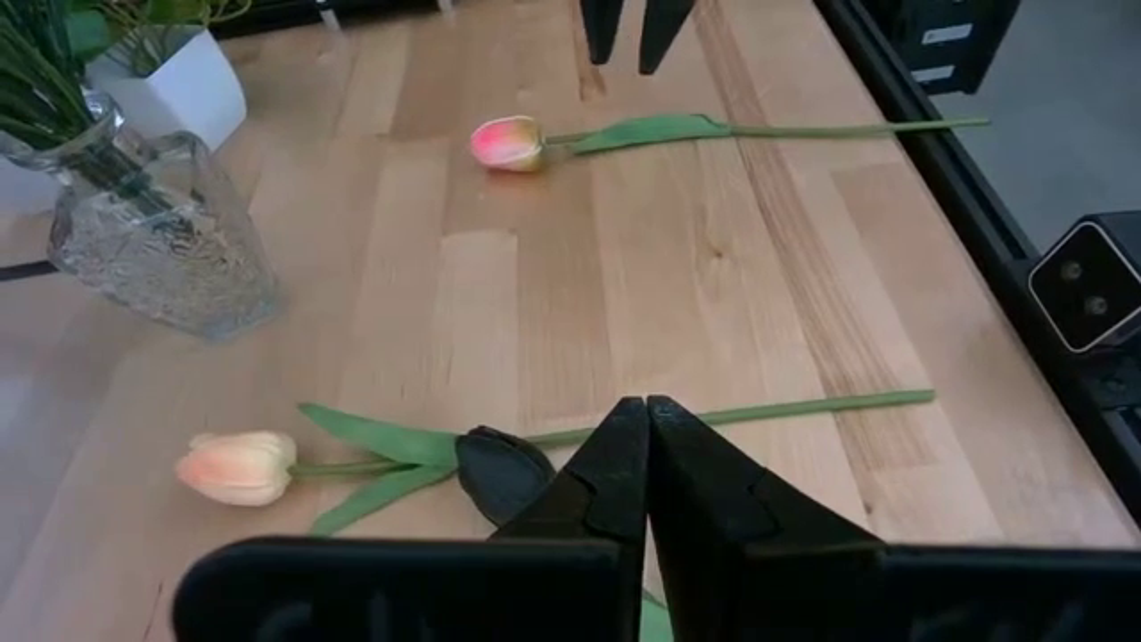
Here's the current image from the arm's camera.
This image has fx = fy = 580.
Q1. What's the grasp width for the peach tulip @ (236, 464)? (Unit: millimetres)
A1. 31 mm

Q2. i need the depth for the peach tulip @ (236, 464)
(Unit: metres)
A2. 0.251 m

